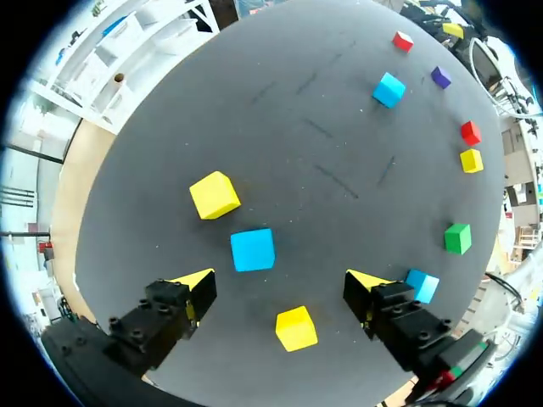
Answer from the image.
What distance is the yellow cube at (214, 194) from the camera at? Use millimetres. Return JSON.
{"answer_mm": 137}

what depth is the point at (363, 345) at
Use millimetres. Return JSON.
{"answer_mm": 149}

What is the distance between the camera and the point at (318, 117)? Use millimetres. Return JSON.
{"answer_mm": 170}

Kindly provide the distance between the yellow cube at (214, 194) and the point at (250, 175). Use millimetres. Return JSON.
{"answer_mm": 44}

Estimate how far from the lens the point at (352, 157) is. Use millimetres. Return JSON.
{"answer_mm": 165}

